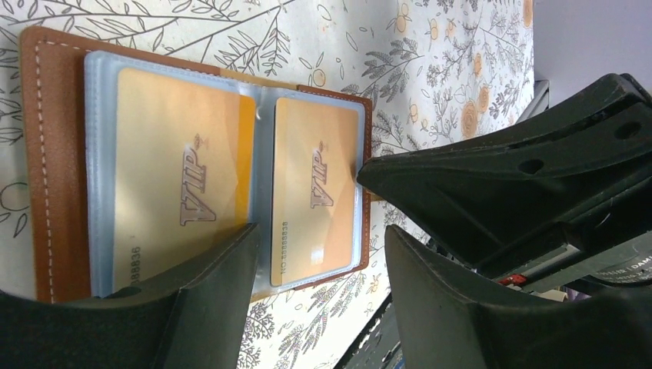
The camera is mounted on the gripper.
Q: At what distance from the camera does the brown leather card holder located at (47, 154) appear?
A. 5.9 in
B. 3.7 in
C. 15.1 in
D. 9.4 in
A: B. 3.7 in
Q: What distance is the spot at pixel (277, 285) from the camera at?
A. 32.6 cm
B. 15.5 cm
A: B. 15.5 cm
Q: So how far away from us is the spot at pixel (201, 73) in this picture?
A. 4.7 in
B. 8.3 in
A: A. 4.7 in
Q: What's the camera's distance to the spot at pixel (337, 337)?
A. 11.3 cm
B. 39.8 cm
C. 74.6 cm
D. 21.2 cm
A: D. 21.2 cm
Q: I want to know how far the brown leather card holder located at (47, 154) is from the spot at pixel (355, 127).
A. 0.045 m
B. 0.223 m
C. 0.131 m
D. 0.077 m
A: C. 0.131 m
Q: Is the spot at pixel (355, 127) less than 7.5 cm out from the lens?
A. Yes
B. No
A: B. No
